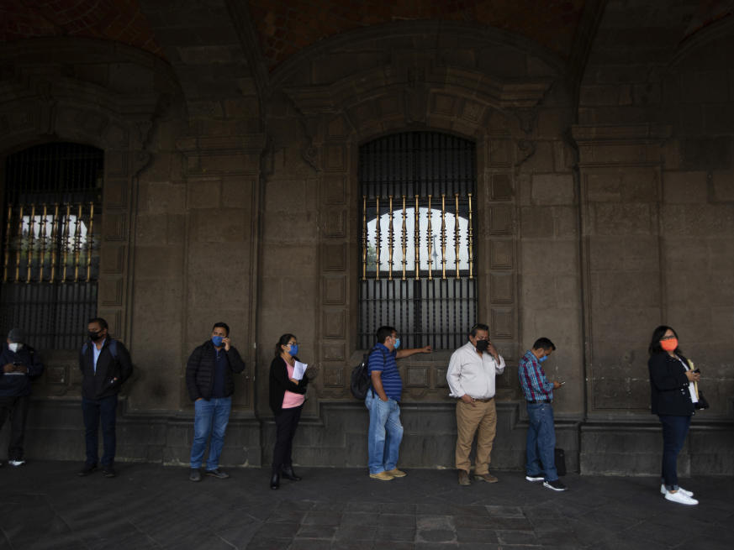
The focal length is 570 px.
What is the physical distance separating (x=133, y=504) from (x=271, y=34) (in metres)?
6.08

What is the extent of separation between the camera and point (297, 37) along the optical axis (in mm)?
7925

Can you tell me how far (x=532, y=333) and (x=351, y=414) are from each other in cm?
258

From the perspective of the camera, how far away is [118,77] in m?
8.35

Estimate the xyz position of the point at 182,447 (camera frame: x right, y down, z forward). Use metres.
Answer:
(-2.38, 2.23, 7.34)

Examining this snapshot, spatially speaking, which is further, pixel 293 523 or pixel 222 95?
pixel 222 95

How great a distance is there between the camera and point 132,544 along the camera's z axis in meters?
4.73

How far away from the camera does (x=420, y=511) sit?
18.2 feet

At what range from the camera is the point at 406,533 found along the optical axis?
16.3 ft

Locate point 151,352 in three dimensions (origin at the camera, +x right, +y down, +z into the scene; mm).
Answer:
(-2956, 1062, 7818)

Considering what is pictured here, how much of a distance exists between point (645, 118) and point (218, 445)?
6.81m

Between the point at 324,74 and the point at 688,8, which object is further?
the point at 324,74

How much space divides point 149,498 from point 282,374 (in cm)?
186

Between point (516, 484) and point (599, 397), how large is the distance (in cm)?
159

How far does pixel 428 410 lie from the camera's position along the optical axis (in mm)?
7399

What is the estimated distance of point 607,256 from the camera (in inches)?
290

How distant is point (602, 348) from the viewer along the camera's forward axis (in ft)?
23.8

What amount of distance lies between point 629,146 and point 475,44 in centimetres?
248

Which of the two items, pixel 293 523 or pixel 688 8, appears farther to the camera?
pixel 688 8

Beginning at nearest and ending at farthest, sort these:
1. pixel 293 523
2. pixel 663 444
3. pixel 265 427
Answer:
pixel 293 523 → pixel 663 444 → pixel 265 427

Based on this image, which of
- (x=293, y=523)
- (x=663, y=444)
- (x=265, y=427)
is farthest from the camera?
(x=265, y=427)

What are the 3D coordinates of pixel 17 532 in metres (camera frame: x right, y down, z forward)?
(-3.05, 2.25, 4.94)

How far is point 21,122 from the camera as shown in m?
8.41
